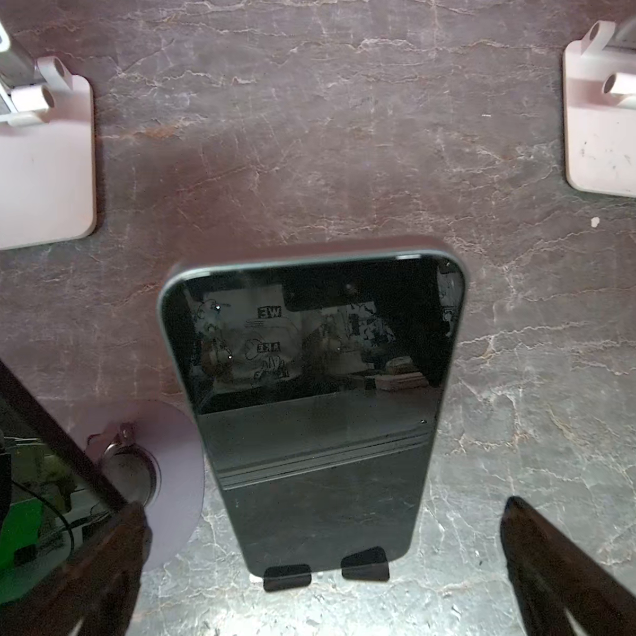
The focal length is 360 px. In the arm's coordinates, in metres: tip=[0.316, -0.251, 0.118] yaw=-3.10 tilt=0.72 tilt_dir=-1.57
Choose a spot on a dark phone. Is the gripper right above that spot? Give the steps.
Dark phone: pixel (315, 407)
Going straight down, the gripper lands at: (322, 494)
Error right in the image ≈ -0.003 m
Error up in the image ≈ 0.027 m
Image right, in the arm's axes = (cos(yaw), sin(yaw)) = (cos(-3.10), sin(-3.10)) = (-0.999, -0.042)
Image up, in the arm's axes = (-sin(yaw), cos(yaw)) = (0.042, -0.999)
Move = error right × image right + error up × image up = -0.003 × (-0.999, -0.042) + 0.027 × (0.042, -0.999) = (0.004, -0.027) m
New position = tip + move = (0.316, -0.251) + (0.004, -0.027) = (0.320, -0.278) m
Length of the move = √(0.004² + (-0.027)²) = 0.027 m
Lined up (within 0.02 m)? 0.027 ≥ 0.02, so no
